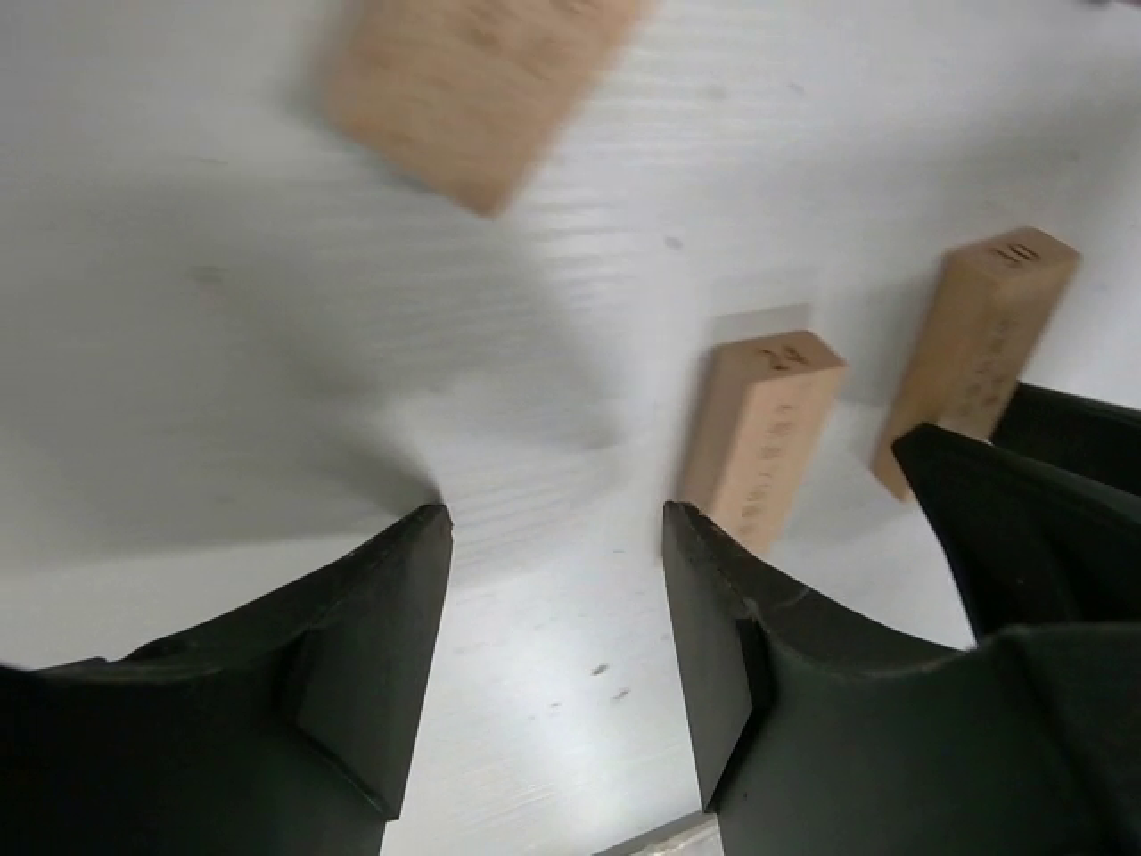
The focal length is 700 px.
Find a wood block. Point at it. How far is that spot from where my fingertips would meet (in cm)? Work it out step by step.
Where the fingertips would meet: at (548, 514), depth ≈ 14.9 cm
Wood block: at (1004, 284), depth ≈ 14.8 cm
Ahead = object depth - fingertip depth = 14.8 - 14.9 = -0.1 cm
Right of the fingertips ≈ 9.8 cm
Down from the fingertips ≈ -4.9 cm
Straight-line distance = sqrt(ahead^2 + right^2 + down^2) = sqrt((-0.1)^2 + 9.8^2 + (-4.9)^2) = 11.0 cm
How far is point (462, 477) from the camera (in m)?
0.145
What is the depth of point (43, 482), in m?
0.109
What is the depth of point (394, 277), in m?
0.109
